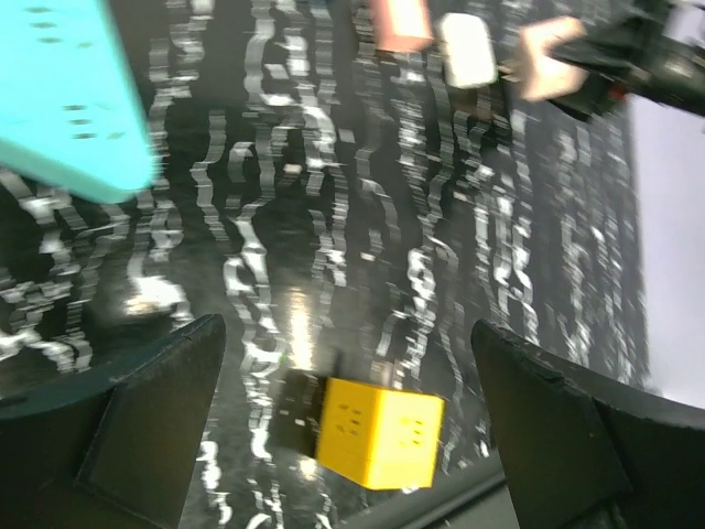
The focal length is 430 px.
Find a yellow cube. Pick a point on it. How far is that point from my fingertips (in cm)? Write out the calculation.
Where the fingertips would meet: pixel (348, 324), depth: about 14.9 cm
Yellow cube: pixel (369, 429), depth: about 26.5 cm
Ahead = object depth - fingertip depth = 26.5 - 14.9 = 11.6 cm
Right of the fingertips: about 1.1 cm
Down from the fingertips: about 8.0 cm
Distance = sqrt(ahead^2 + right^2 + down^2) = sqrt(11.6^2 + 1.1^2 + 8.0^2) = 14.1 cm
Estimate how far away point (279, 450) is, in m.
0.284
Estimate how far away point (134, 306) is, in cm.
23.3
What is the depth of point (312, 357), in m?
0.303
